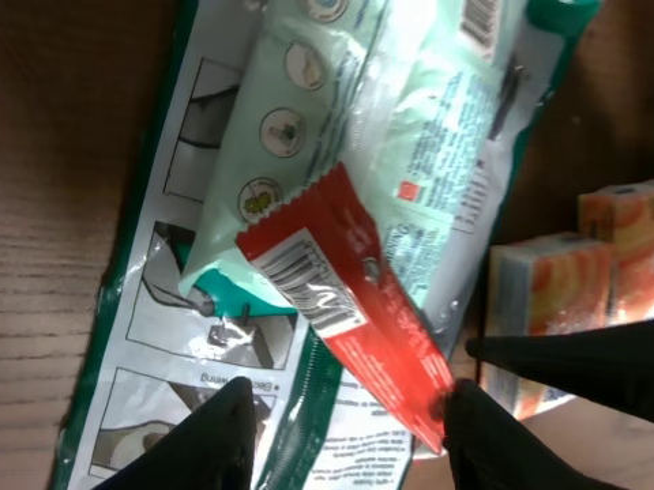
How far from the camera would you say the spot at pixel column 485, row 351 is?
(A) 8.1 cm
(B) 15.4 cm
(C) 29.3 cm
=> (B)
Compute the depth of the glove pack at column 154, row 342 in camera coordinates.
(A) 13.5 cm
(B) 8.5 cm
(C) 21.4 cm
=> (A)
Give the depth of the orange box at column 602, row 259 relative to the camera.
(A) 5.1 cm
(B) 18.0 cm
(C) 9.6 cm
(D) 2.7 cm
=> (B)
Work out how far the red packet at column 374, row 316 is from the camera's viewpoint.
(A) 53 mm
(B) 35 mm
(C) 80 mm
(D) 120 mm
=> (D)
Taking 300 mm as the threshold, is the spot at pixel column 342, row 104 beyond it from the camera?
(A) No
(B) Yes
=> (A)
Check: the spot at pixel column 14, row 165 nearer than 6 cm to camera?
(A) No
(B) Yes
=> (A)
